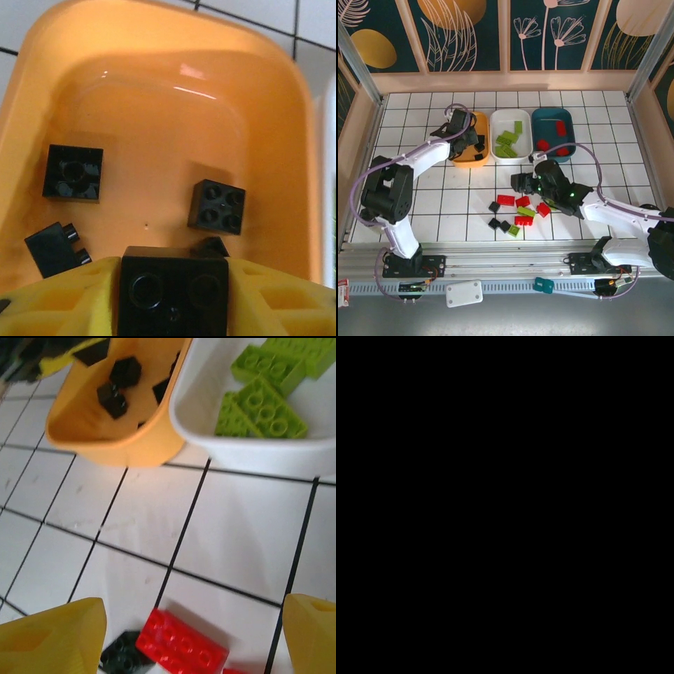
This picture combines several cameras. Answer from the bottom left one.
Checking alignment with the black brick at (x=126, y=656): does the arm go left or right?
That's left.
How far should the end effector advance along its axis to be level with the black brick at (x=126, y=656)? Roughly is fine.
Estimated 7 centimetres.
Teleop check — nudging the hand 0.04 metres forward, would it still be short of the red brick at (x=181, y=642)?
yes
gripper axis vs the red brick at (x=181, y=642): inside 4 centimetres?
no
